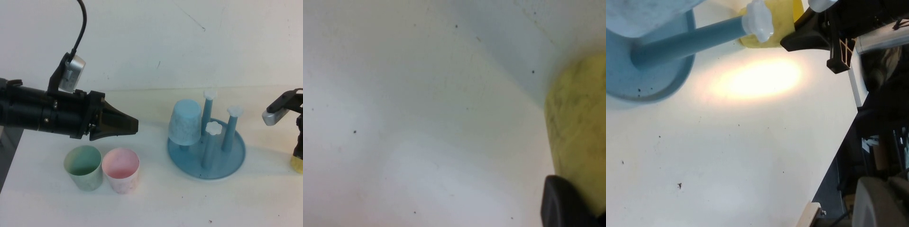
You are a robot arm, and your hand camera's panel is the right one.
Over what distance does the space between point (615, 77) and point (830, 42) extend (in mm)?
250

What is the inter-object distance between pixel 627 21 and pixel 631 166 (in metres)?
0.14

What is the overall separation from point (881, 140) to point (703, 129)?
3.17 meters

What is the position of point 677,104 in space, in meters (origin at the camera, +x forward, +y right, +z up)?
(0.401, -0.092, 0.011)

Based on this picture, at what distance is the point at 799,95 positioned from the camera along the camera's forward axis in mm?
705

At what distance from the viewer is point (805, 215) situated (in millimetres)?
568

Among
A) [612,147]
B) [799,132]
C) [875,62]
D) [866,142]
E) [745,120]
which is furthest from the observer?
[866,142]

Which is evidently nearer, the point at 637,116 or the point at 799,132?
the point at 637,116

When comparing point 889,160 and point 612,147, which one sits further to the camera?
point 889,160

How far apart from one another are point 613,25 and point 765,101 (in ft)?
1.14

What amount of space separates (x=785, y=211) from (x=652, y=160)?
288mm

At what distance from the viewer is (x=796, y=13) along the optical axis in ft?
1.57

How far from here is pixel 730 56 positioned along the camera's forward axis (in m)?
0.51

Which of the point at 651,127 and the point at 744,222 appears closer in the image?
the point at 651,127

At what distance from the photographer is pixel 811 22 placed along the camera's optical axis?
0.44m

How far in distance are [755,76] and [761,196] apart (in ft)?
0.62

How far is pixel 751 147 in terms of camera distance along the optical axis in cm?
52.3

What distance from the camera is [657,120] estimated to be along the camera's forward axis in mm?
371

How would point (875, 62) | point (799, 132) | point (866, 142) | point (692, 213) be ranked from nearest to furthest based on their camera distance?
1. point (692, 213)
2. point (799, 132)
3. point (875, 62)
4. point (866, 142)

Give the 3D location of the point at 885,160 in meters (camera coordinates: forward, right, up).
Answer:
(3.400, 1.216, -0.450)

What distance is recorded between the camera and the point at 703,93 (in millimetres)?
446

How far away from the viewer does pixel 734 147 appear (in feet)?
1.59

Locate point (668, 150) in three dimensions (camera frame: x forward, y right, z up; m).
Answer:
(0.376, -0.096, -0.040)
